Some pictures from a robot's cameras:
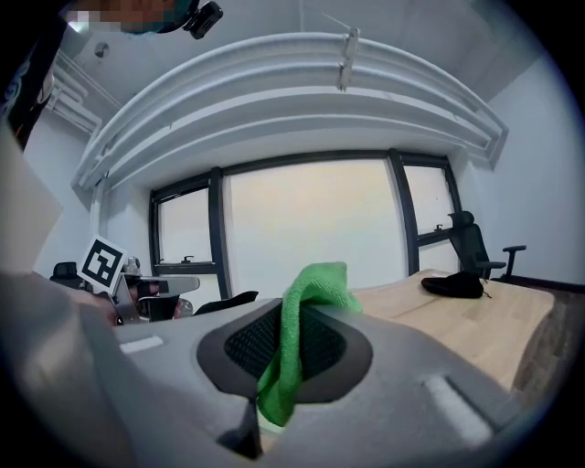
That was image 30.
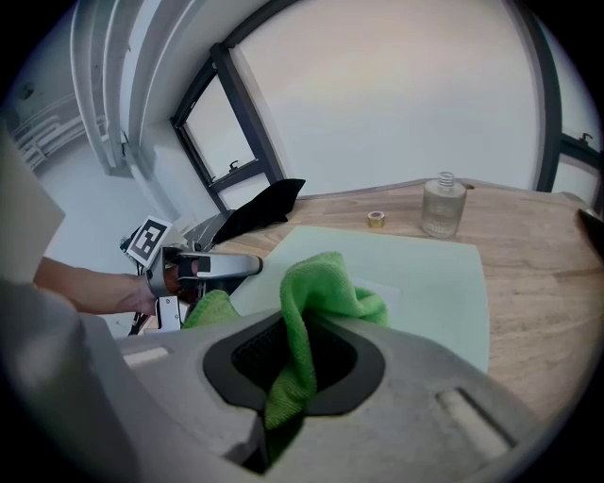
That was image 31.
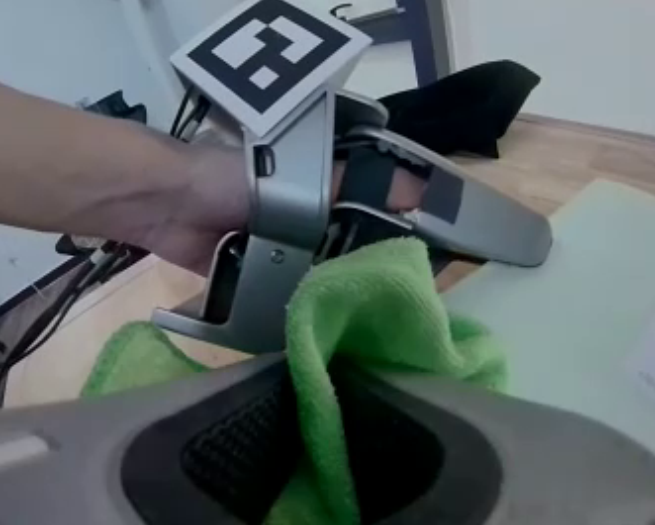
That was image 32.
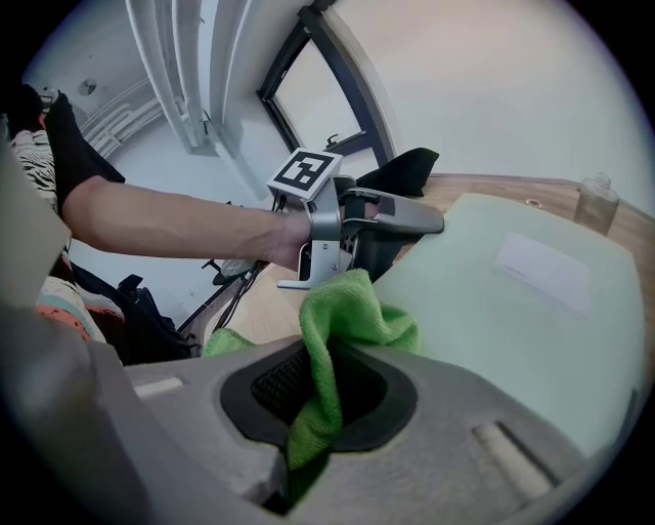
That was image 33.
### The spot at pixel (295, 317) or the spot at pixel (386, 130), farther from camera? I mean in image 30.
the spot at pixel (386, 130)

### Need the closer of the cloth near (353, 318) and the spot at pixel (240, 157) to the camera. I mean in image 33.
the cloth near (353, 318)

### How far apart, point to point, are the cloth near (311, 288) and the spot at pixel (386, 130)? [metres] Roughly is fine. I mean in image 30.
1.25m

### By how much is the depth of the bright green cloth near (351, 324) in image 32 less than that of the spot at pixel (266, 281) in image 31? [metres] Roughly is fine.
0.06m

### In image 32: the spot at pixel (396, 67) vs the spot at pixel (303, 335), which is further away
the spot at pixel (396, 67)

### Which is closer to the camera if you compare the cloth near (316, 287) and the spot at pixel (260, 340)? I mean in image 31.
the spot at pixel (260, 340)

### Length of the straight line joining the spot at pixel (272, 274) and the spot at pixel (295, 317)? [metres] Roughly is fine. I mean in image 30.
1.08m

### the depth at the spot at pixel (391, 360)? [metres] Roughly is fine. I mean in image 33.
0.07m

